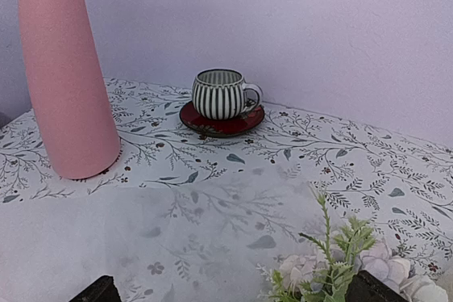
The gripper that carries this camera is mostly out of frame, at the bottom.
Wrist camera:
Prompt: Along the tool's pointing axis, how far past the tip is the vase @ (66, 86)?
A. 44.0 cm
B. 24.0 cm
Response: B.

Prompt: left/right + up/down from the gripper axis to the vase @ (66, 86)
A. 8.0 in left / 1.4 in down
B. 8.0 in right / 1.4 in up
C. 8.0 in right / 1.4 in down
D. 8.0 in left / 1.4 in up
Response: D.

